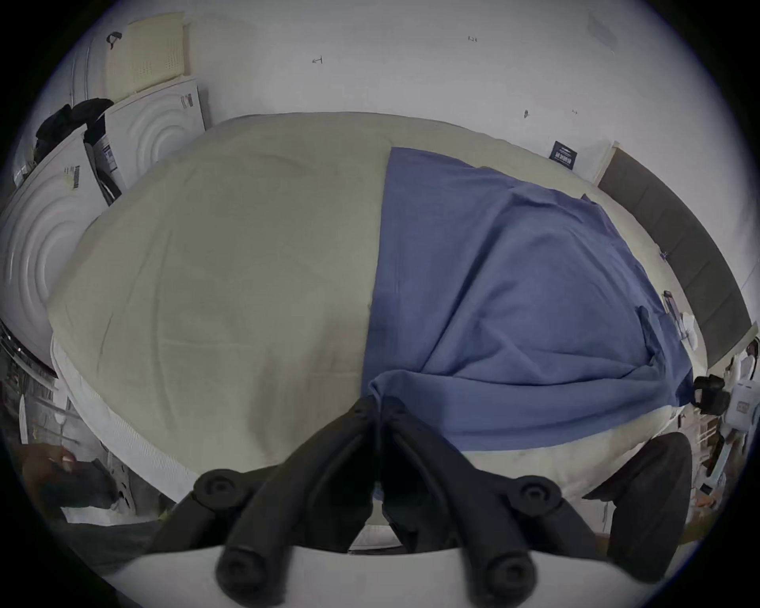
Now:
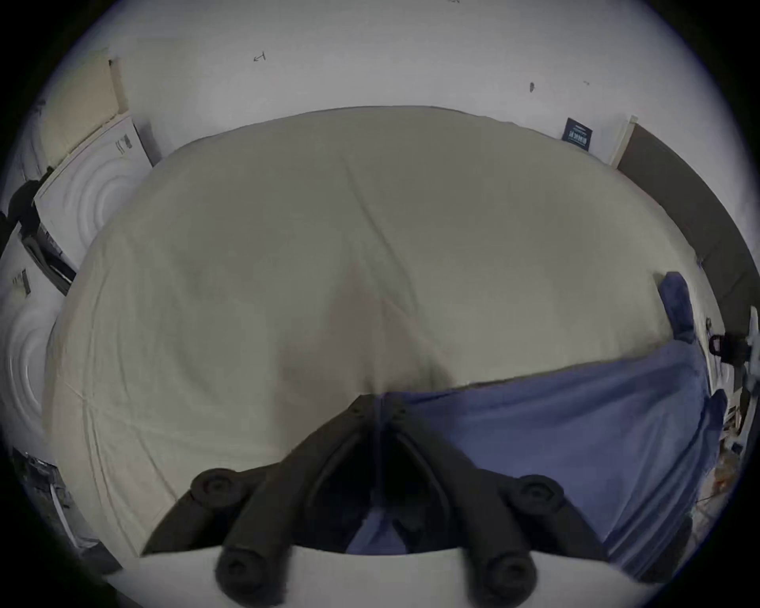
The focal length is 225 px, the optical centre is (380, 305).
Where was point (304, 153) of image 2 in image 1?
[364, 133]
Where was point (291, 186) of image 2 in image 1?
[362, 144]
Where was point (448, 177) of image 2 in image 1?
[449, 155]
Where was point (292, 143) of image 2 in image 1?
[351, 127]
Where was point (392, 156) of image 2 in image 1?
[418, 143]
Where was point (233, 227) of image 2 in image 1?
[331, 152]
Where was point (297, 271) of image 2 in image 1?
[376, 168]
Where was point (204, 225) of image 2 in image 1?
[307, 150]
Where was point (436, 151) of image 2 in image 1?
[444, 145]
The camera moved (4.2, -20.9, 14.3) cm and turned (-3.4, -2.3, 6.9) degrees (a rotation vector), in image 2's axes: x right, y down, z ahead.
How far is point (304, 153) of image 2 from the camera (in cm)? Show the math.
Match in image 1: (364, 133)
Lens distortion: too large to triangulate
Depth ~ 28.2 cm
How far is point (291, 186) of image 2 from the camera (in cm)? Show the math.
Match in image 1: (362, 144)
Lens distortion: too large to triangulate
Depth ~ 22.5 cm
